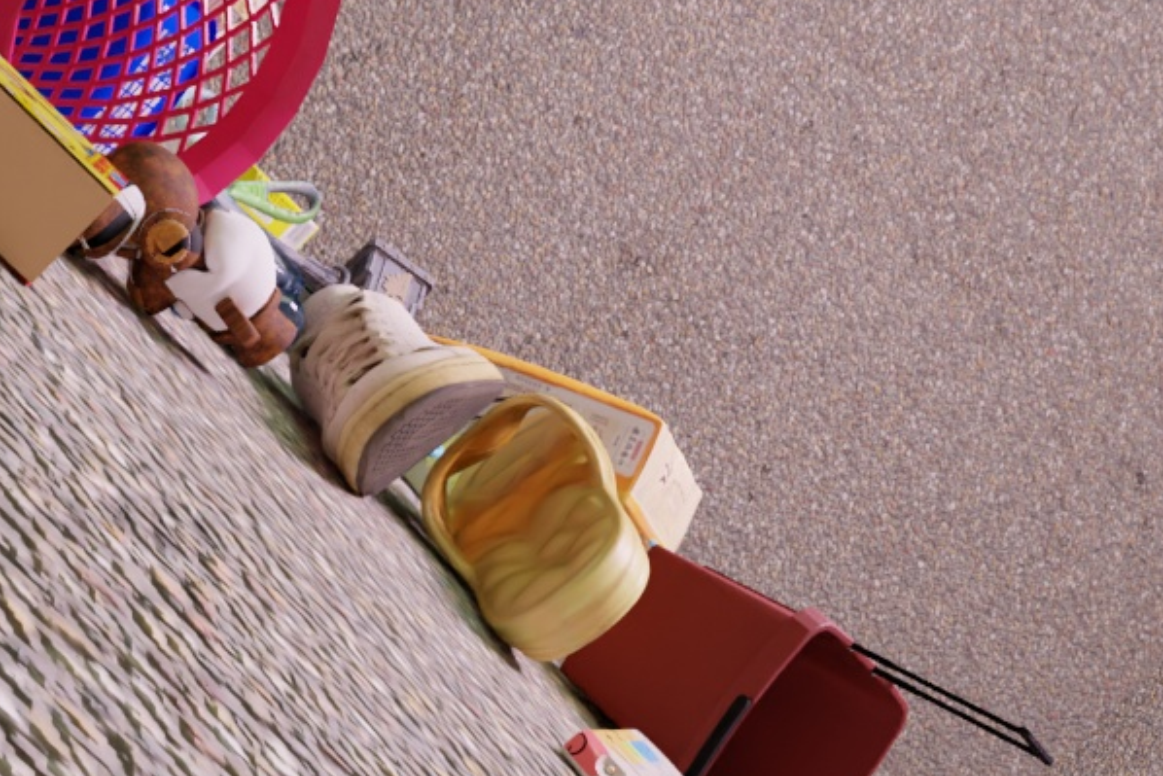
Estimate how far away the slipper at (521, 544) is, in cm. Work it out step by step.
Edge pixels: (472, 424), (608, 630)
True span parallel to the image plane ≈ 12.5 cm
Span in pixels = sqrt((608 - 472)^2 + (630 - 424)^2) = 247 px
Focal length ≈ 1780 px
Depth = focal length * true span / span in pixels = 1780 * 12.5 / 247 = 90.1 cm
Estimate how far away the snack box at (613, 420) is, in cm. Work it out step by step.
Edge pixels: (486, 348), (675, 549)
True span parallel to the image plane ≈ 19.4 cm
Span in pixels = sqrt((675 - 486)^2 + (549 - 348)^2) = 276 px
Depth = focal length * true span / span in pixels = 1780 * 19.4 / 276 = 125.1 cm
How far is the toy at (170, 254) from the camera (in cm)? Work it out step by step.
Edge pixels: (107, 157), (299, 324)
True span parallel to the image plane ≈ 10.5 cm
Span in pixels = sqrt((299 - 107)^2 + (324 - 157)^2) = 254 px
Depth = focal length * true span / span in pixels = 1780 * 10.5 / 254 = 73.6 cm
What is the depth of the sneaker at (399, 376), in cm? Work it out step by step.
Edge pixels: (317, 290), (439, 446)
True span parallel to the image plane ≈ 10.0 cm
Span in pixels = sqrt((439 - 317)^2 + (446 - 290)^2) = 198 px
Depth = focal length * true span / span in pixels = 1780 * 10.0 / 198 = 89.9 cm
